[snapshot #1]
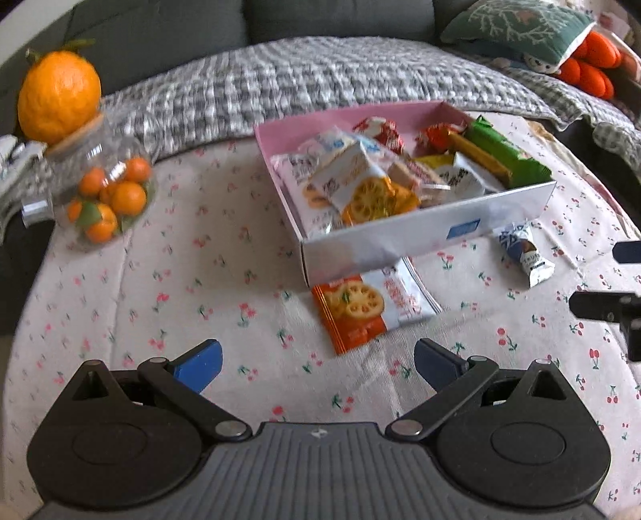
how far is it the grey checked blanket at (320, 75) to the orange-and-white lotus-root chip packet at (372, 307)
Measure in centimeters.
roughly 33.9 centimeters
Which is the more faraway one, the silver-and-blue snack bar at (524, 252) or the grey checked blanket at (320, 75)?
the grey checked blanket
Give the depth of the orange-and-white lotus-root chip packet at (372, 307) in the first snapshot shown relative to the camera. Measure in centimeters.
roughly 18.1 centimeters
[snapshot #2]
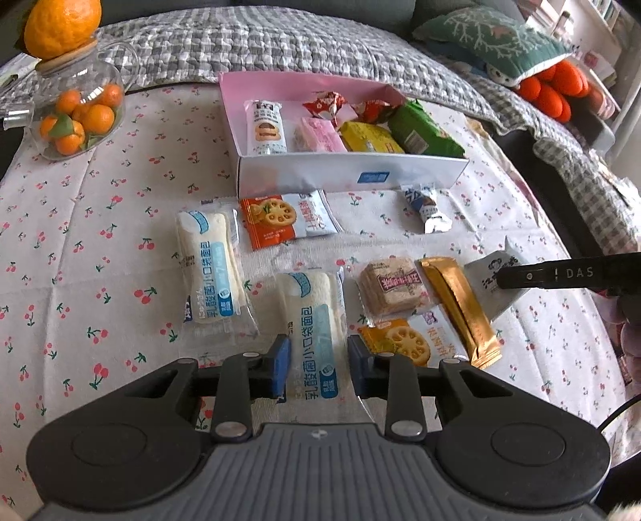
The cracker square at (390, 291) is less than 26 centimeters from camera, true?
yes
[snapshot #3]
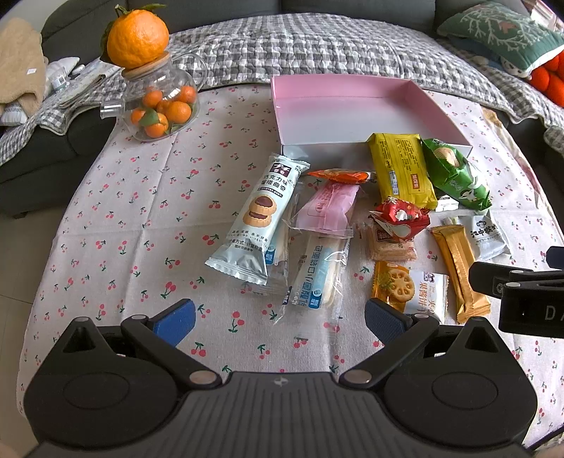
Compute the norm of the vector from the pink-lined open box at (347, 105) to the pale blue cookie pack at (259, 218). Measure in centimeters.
roughly 29.2 centimeters
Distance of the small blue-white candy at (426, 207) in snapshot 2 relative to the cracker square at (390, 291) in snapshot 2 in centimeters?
roughly 11.7 centimeters
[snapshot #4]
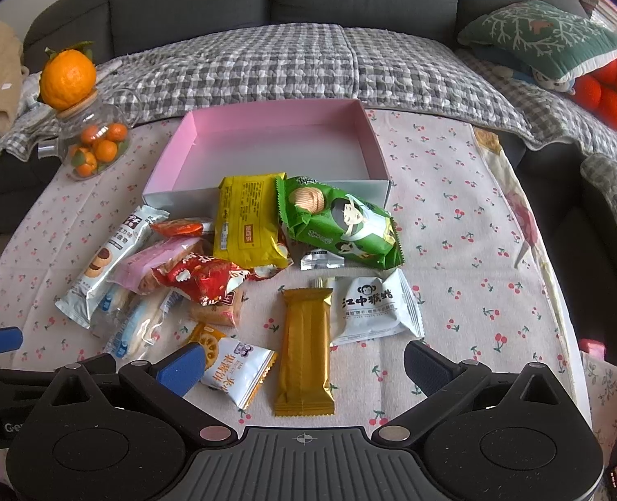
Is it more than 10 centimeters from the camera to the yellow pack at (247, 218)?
yes
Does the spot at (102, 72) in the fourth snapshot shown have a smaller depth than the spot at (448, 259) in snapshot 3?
no
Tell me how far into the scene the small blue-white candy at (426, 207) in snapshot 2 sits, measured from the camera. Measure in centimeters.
roughly 26.6 centimeters
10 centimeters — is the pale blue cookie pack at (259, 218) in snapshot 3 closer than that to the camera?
no
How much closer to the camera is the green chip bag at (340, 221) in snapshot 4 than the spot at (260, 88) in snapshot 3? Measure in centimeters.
18.2 centimeters
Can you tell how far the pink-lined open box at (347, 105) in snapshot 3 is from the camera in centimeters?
roughly 37.9 centimeters
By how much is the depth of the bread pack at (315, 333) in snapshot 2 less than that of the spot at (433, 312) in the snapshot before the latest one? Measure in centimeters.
3.6 centimeters
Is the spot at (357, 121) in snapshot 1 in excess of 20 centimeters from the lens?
yes
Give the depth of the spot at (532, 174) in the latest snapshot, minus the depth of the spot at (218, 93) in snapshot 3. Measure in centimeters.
6.6 centimeters
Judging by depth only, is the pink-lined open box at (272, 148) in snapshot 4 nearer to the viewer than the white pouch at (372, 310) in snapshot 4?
no
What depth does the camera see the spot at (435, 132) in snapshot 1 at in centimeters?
roughly 28.5 centimeters
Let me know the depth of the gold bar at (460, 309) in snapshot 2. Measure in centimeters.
roughly 20.7 centimeters
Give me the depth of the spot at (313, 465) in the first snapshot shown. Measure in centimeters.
roughly 4.9 centimeters
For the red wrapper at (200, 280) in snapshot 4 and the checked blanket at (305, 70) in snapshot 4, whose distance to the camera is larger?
the checked blanket
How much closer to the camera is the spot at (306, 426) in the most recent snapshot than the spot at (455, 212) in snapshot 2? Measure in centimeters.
11.0 centimeters
